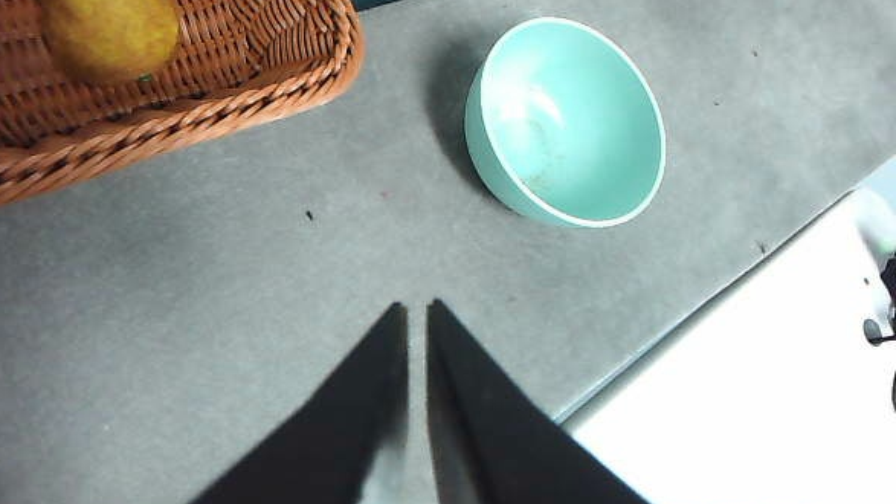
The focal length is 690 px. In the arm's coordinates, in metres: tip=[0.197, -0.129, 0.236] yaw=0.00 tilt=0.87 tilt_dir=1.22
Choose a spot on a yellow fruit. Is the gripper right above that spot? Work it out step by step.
Yellow fruit: pixel (110, 16)
Going straight down, the gripper lands at: (238, 419)
Offset right in the image: about -0.077 m
Offset up in the image: about 0.146 m
Image right, in the arm's axes = (cos(yaw), sin(yaw)) = (cos(0.00), sin(0.00)) = (1.000, 0.000)
Image up, in the arm's axes = (-sin(yaw), cos(yaw)) = (0.000, 1.000)
Move = offset right * image right + offset up * image up = -0.077 * (1.000, 0.000) + 0.146 * (0.000, 1.000) = (-0.077, 0.146) m
New position = tip + move = (0.197, -0.129) + (-0.077, 0.146) = (0.120, 0.017) m
Length of the move = sqrt((-0.077)^2 + 0.146^2) = 0.165 m
Lined up (within 0.02 m)? 0.165 >= 0.02, so no
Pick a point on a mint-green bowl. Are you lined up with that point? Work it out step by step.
Mint-green bowl: pixel (565, 132)
Going straight down, the gripper lands at: (238, 419)
Offset right in the image: about 0.183 m
Offset up in the image: about 0.172 m
Image right, in the arm's axes = (cos(yaw), sin(yaw)) = (cos(0.00), sin(0.00)) = (1.000, 0.000)
Image up, in the arm's axes = (-sin(yaw), cos(yaw)) = (0.000, 1.000)
Move = offset right * image right + offset up * image up = 0.183 * (1.000, 0.000) + 0.172 * (0.000, 1.000) = (0.183, 0.172) m
New position = tip + move = (0.197, -0.129) + (0.183, 0.172) = (0.380, 0.043) m
Length of the move = sqrt(0.183^2 + 0.172^2) = 0.251 m
Lined up (within 0.02 m)? 0.251 >= 0.02, so no
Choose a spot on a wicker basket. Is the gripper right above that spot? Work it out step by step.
Wicker basket: pixel (12, 132)
Going straight down, the gripper lands at: (238, 419)
Offset right in the image: about -0.110 m
Offset up in the image: about 0.111 m
Image right, in the arm's axes = (cos(yaw), sin(yaw)) = (cos(0.00), sin(0.00)) = (1.000, 0.000)
Image up, in the arm's axes = (-sin(yaw), cos(yaw)) = (0.000, 1.000)
Move = offset right * image right + offset up * image up = -0.110 * (1.000, 0.000) + 0.111 * (0.000, 1.000) = (-0.110, 0.111) m
New position = tip + move = (0.197, -0.129) + (-0.110, 0.111) = (0.087, -0.018) m
Length of the move = sqrt((-0.110)^2 + 0.111^2) = 0.156 m
Lined up (within 0.02 m)? 0.156 >= 0.02, so no
